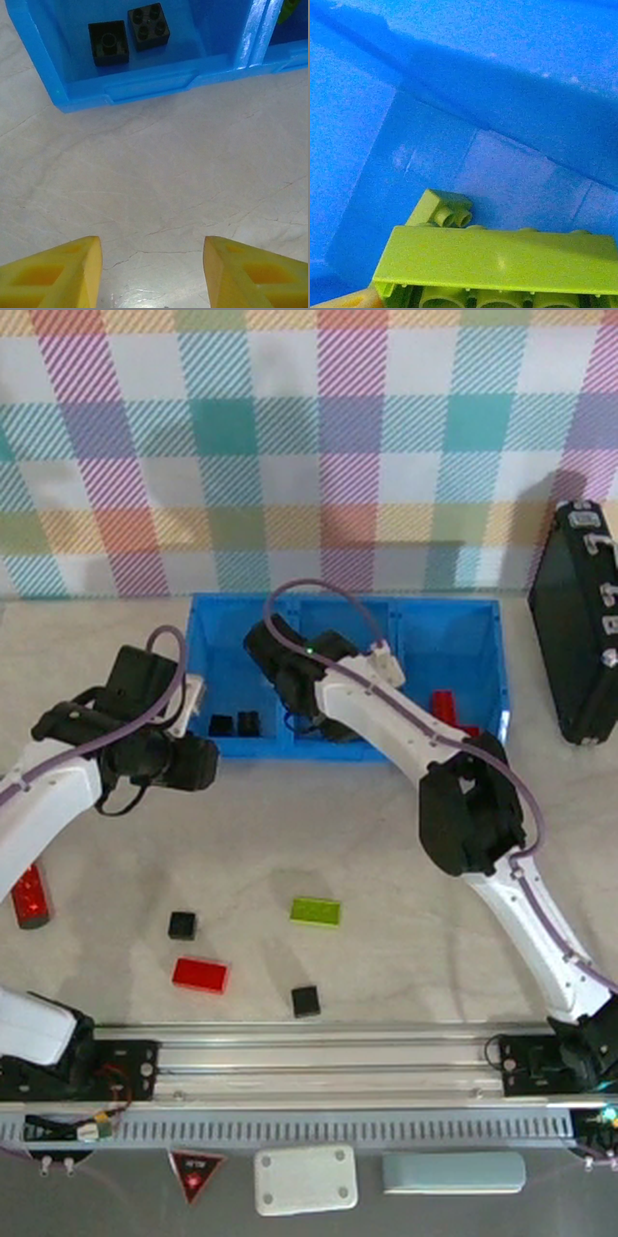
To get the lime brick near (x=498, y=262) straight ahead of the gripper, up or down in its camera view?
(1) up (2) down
1
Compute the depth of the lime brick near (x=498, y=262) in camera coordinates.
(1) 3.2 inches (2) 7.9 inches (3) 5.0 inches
1
